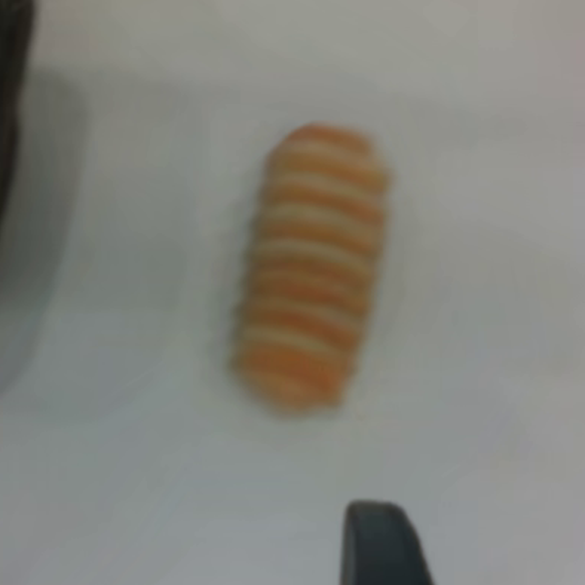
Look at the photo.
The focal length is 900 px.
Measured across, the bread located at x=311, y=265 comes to 0.06 metres.
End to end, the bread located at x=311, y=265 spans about 0.14 metres.
